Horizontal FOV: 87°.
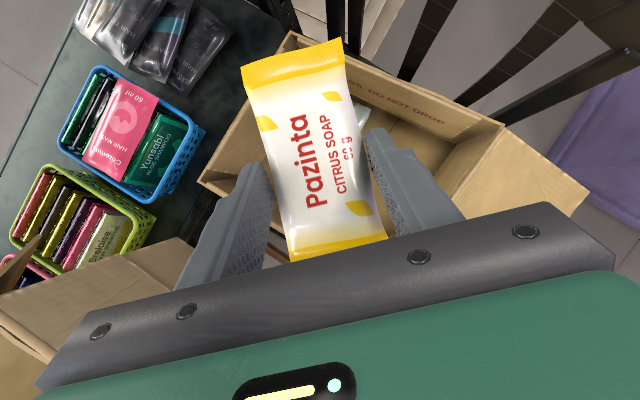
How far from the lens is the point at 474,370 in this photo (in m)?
0.045

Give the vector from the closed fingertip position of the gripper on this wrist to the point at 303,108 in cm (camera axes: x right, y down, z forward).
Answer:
(-0.7, -2.7, -1.4)

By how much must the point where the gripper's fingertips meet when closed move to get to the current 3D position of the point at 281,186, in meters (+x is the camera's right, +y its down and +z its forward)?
(-0.019, 0.012, -0.009)

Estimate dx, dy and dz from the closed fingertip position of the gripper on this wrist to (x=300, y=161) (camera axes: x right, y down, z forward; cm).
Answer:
(-0.9, -0.1, -1.2)

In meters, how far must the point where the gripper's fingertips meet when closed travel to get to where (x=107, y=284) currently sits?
0.263

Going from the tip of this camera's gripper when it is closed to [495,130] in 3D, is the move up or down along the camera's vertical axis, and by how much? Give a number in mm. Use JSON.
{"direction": "up", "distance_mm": 83}

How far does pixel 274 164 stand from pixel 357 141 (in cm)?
4.4

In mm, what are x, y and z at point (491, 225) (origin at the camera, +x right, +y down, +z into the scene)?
(35, 5, 70)

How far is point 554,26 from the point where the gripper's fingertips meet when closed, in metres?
0.390

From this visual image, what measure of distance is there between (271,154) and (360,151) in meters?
0.046

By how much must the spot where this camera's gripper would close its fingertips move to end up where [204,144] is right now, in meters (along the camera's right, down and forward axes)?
(-0.212, -0.084, 0.443)

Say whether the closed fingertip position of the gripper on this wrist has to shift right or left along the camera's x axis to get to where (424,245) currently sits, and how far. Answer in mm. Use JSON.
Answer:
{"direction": "right", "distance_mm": 23}

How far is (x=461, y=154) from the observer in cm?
59.5

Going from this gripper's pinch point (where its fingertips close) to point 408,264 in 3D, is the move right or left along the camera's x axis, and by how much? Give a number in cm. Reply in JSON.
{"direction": "right", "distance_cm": 1.9}

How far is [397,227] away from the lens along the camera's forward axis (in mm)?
127

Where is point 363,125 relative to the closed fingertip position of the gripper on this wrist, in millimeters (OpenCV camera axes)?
(89, -132, 505)

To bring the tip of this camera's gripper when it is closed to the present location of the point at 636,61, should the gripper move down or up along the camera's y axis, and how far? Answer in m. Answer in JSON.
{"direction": "up", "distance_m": 0.127}

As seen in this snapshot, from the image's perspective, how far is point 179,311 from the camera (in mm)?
74

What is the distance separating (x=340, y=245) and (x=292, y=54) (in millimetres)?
104

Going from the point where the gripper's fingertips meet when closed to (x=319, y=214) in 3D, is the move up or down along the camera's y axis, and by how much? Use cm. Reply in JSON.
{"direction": "down", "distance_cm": 2.6}
